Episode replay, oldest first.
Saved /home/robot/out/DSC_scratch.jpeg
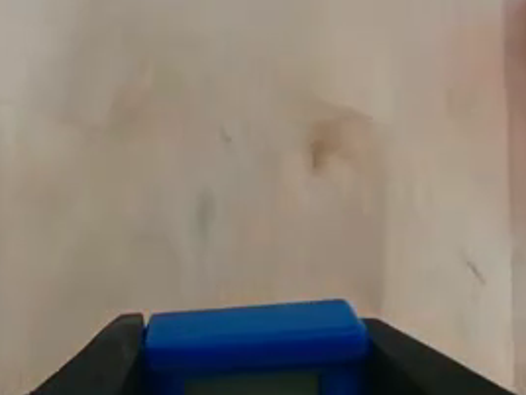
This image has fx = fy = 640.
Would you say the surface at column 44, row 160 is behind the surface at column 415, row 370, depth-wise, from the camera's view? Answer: Yes.
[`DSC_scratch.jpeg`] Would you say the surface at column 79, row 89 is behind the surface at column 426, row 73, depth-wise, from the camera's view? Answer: No.
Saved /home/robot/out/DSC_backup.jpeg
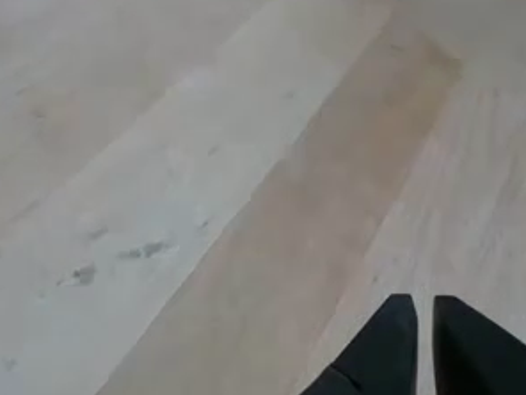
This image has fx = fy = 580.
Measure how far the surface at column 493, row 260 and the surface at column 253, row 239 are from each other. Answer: Approx. 11.2 cm.
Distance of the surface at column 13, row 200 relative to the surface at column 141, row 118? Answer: Approx. 5.0 cm.
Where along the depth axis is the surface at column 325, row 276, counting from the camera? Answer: Approx. 20.6 cm.
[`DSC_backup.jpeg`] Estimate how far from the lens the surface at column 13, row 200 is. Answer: Approx. 17.9 cm.
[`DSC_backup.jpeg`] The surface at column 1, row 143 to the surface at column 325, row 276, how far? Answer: Approx. 11.0 cm.
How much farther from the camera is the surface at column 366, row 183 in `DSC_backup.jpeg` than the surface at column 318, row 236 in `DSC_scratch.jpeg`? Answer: 3.7 cm.
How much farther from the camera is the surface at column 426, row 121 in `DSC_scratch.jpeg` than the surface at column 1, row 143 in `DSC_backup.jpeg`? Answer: 4.3 cm.
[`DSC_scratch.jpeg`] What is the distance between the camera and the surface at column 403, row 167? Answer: Approx. 21.7 cm.
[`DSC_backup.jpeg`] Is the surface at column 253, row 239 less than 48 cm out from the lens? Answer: Yes.
